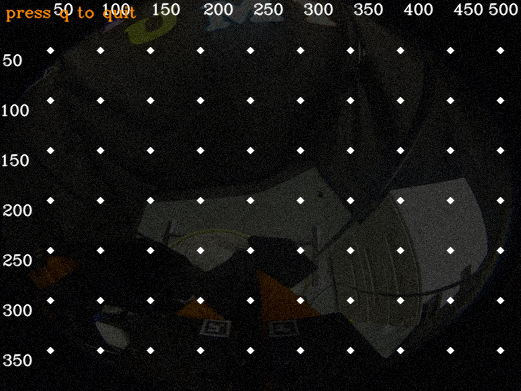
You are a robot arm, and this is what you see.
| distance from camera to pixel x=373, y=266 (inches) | 13.6 |
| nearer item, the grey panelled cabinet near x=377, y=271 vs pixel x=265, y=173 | grey panelled cabinet near x=377, y=271 |
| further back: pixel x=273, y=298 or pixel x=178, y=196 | pixel x=178, y=196 |
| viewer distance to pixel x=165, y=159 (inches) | 30.6 |
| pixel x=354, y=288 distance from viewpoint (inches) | 16.8 |
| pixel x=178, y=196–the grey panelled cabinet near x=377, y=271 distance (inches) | 41.9 |
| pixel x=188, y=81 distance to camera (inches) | 20.6 |
